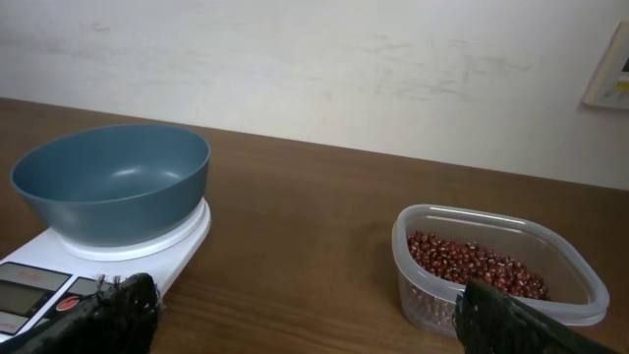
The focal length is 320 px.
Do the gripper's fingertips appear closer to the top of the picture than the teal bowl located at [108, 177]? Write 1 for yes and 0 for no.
0

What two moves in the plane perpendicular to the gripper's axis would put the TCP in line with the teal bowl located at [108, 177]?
23.8cm to the left, 8.3cm down

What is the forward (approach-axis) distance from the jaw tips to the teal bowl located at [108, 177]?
26.1cm

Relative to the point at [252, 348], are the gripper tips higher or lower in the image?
higher

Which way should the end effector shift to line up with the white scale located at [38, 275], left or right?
left

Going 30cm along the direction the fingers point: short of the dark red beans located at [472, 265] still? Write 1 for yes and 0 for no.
0

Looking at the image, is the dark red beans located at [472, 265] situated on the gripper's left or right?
right

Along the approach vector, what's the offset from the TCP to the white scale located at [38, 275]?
14.2cm

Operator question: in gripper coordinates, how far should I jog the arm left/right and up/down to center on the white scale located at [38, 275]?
24.0cm to the left, 12.3cm down

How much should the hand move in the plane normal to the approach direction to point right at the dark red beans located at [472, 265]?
14.8cm to the right, 12.8cm down

